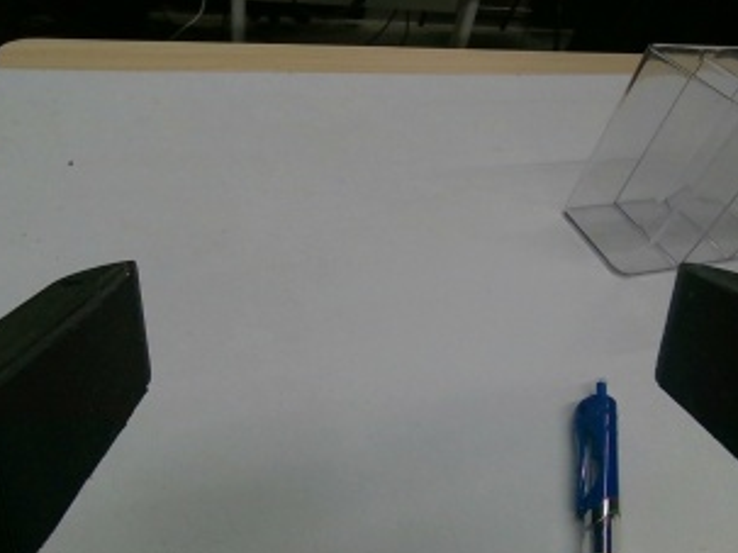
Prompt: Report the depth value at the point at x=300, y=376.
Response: 20.5 cm

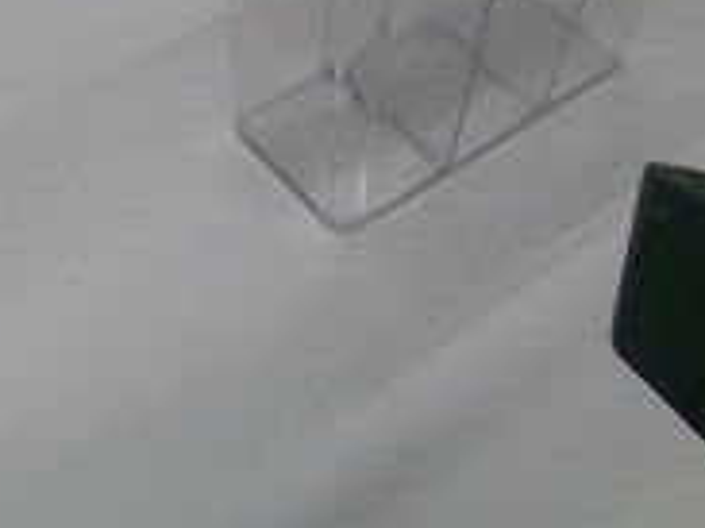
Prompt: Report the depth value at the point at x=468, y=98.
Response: 23.9 cm

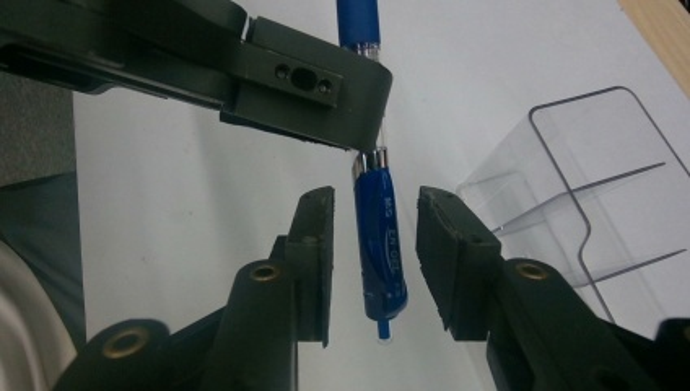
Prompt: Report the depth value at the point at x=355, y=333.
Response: 22.4 cm

